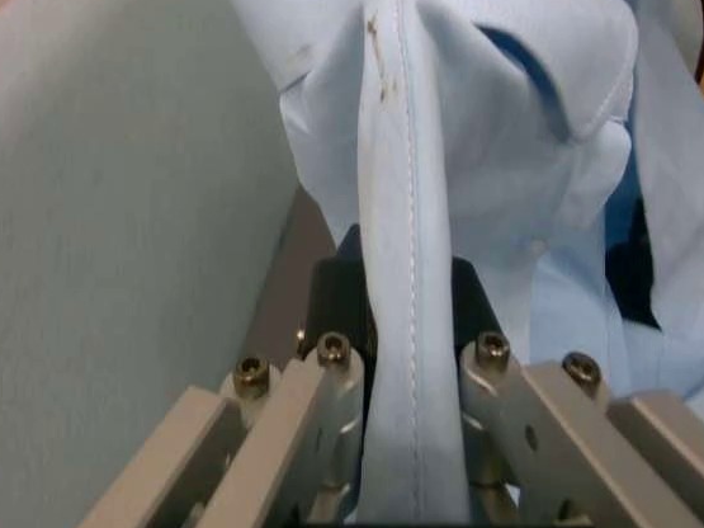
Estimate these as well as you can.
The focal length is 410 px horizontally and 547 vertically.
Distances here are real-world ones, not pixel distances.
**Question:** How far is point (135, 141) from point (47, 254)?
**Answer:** 5.4 in

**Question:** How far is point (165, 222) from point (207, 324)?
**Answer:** 5.2 in

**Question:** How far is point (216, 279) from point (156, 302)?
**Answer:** 4.2 in

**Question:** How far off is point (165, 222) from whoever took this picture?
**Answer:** 20.3 in

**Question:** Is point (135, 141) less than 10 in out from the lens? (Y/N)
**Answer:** N

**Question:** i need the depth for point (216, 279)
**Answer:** 23.7 in

